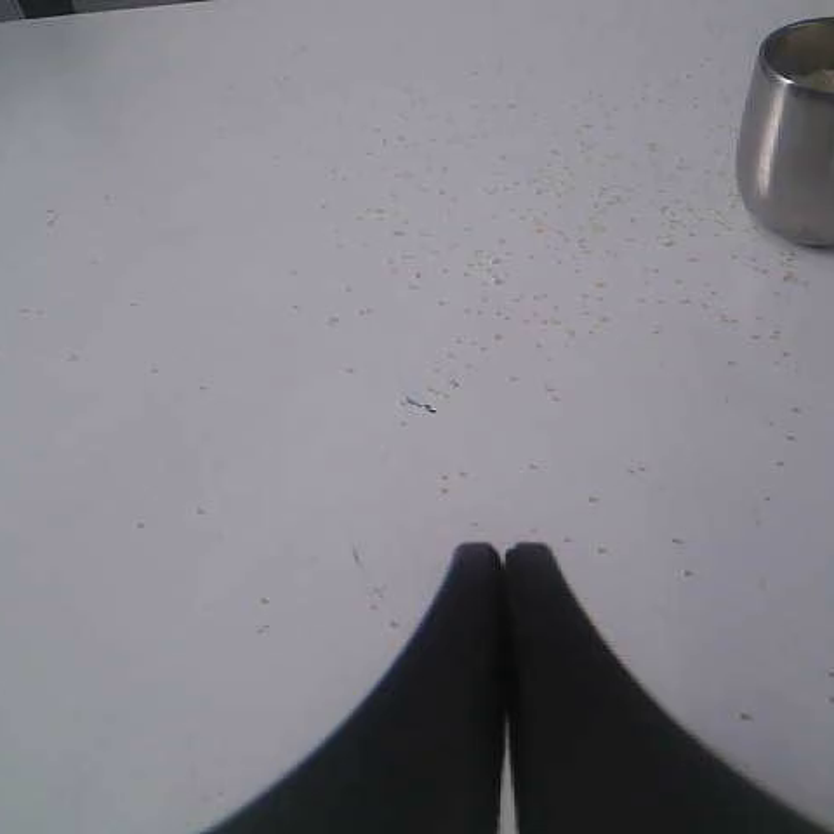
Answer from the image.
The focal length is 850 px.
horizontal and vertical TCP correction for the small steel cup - 12.9 centimeters right / 4.4 centimeters up
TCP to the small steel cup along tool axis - 23.9 centimeters
